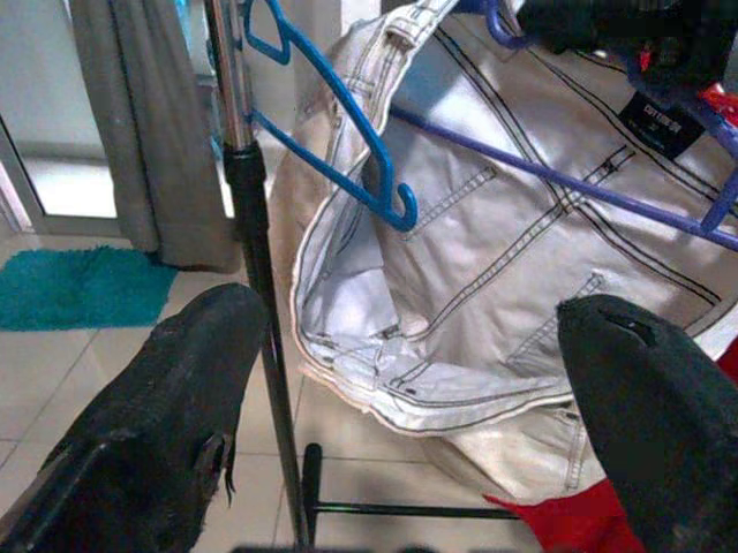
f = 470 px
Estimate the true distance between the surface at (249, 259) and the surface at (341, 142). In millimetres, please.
141 mm.

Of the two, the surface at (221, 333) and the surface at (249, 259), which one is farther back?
The surface at (249, 259).

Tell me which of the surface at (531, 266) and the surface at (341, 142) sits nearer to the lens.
The surface at (341, 142).

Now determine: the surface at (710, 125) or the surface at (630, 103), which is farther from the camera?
The surface at (630, 103).

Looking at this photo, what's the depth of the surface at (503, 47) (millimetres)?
325 mm.

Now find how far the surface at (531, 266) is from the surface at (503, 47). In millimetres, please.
165 mm.

